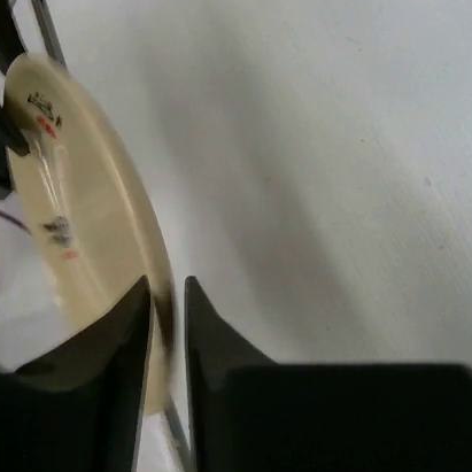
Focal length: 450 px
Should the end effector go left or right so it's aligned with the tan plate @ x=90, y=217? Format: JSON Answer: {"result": "left"}
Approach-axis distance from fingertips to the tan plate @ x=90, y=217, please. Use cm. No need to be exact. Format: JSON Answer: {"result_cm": 4}
